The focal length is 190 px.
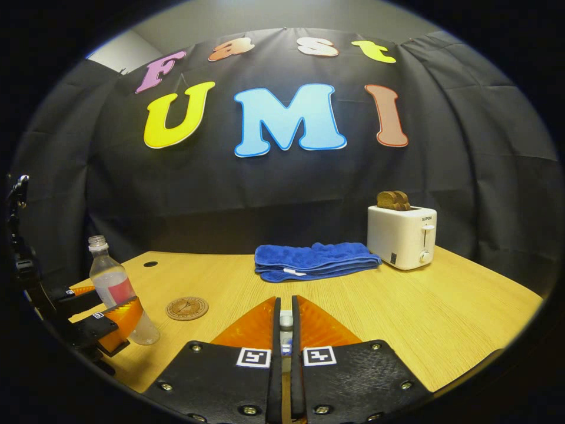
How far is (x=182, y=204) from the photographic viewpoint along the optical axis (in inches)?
24.88

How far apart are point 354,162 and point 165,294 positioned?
2.356 ft

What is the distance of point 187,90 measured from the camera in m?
0.538

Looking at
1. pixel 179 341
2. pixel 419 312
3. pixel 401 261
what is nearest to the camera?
pixel 179 341

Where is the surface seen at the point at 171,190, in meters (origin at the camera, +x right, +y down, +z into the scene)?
(-0.421, -0.096, 0.622)

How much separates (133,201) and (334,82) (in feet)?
3.262

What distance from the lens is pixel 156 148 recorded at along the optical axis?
55.9 cm

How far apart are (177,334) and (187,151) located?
0.646m

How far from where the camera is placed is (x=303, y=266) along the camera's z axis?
0.473 metres

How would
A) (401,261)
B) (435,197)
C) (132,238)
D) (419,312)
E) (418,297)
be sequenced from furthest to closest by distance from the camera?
(132,238) → (435,197) → (401,261) → (418,297) → (419,312)

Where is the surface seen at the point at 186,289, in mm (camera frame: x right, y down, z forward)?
(-238, 214, 382)

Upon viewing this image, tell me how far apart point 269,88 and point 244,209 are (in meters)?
0.542

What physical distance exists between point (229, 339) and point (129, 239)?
0.877 metres

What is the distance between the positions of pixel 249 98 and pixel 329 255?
679mm

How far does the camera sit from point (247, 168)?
24.05 inches

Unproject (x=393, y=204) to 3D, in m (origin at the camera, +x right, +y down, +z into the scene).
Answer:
(0.309, -0.025, 0.459)

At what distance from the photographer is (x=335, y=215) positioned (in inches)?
24.64

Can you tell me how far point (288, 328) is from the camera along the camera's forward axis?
0.092 m

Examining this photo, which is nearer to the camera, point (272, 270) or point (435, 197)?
point (272, 270)

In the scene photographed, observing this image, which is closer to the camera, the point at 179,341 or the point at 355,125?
the point at 179,341

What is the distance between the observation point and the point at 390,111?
0.568 metres

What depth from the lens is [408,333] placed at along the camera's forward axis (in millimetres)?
175

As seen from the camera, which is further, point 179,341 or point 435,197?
point 435,197
